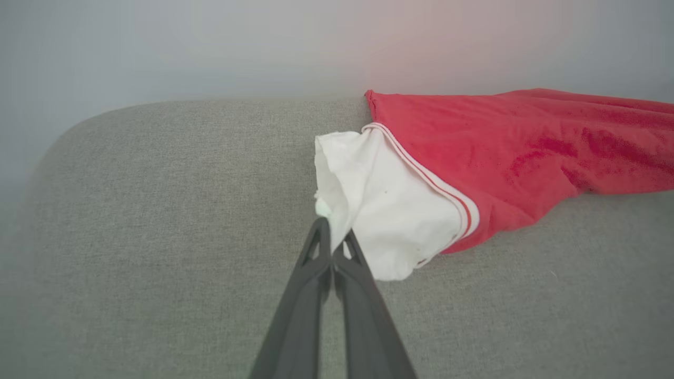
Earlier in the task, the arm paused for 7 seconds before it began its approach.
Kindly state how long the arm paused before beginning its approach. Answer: The arm paused for 7 seconds before beginning its approach.
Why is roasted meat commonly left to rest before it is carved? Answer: Resting helps the meat retain its juices when it is carved.
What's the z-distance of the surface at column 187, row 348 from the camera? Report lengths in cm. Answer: 17 centimeters.
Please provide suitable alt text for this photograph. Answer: A gripper reaches toward the white part of a red and white fabric item lying on a grey textured surface.
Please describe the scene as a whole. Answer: A piece of red and white fabric, resembling a garment, lies across a grey woven surface with a rounded corner. Two dark grey gripper fingers extend from the bottom of the view toward the white portion of the fabric. A plain, pale background is visible along the top.
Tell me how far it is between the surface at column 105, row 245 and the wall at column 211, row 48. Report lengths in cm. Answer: 27 centimeters.
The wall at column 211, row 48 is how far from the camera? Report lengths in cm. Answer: 34 centimeters.
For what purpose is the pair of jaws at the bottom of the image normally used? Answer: Such jaws are normally used to grasp and hold objects.
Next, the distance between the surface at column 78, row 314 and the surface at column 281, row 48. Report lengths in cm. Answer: 35 centimeters.
